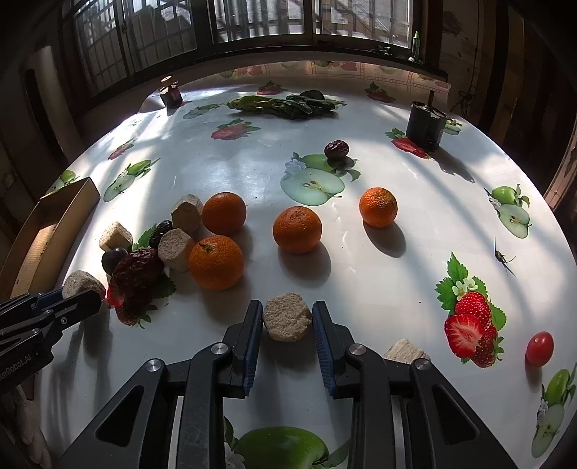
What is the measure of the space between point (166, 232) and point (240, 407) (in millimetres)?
136

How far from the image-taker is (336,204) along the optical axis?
18.5 cm

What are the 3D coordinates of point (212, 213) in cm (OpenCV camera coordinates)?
(-5.2, -2.6, 15.2)

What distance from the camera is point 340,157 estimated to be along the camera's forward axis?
223mm

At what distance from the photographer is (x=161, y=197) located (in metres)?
0.208

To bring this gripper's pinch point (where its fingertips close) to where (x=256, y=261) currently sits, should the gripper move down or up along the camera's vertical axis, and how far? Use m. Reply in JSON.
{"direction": "up", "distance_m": 0.028}

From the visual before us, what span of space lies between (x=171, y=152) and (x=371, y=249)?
11.73 inches

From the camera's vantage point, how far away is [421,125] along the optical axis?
23.5 centimetres

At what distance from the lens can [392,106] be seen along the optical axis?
0.370 meters

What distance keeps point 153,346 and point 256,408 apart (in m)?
0.078

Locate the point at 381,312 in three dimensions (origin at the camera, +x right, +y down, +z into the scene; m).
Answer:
(0.061, 0.040, 0.126)

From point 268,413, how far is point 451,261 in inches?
6.73

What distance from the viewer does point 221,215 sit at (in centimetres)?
15.3

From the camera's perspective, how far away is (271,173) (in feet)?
0.707

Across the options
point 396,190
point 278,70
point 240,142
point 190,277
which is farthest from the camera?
point 278,70

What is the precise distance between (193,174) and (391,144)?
0.853 ft

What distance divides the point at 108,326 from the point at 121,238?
7.6 centimetres

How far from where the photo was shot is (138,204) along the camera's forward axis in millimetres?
207

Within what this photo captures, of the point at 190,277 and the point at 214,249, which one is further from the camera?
the point at 190,277

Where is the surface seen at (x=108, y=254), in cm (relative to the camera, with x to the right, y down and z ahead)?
(-14.6, 0.4, 14.1)

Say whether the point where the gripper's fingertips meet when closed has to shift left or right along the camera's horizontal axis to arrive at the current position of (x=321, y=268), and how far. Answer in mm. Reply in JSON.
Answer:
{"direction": "right", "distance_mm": 23}

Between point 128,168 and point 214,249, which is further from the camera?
point 128,168

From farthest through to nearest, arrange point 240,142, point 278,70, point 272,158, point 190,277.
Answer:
point 278,70
point 240,142
point 272,158
point 190,277

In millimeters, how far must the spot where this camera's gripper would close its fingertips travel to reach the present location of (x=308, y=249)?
44

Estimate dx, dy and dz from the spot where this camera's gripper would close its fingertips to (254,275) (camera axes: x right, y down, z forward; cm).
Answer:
(-2.2, -1.9, 1.9)

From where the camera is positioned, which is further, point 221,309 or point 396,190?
point 396,190

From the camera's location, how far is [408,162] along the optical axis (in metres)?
0.227
